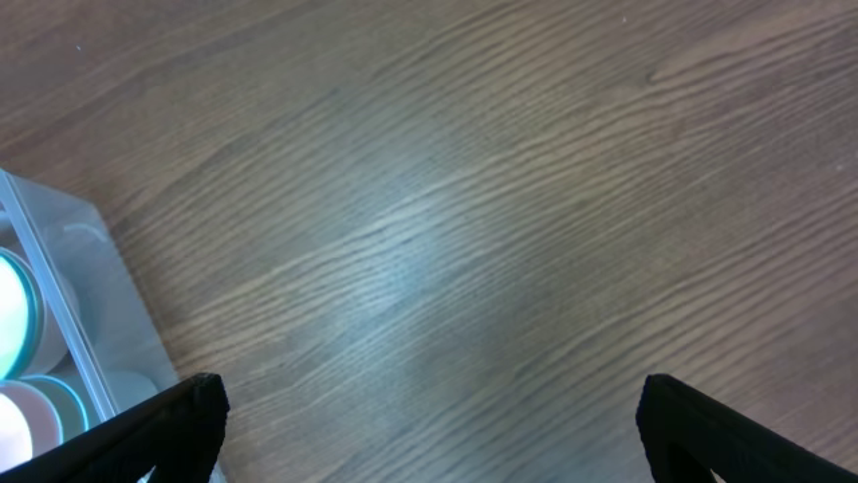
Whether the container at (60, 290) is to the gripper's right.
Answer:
no
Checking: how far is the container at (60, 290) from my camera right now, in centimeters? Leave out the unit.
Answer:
27.2
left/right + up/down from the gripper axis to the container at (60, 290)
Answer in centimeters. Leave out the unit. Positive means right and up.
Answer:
-23.1, -7.1
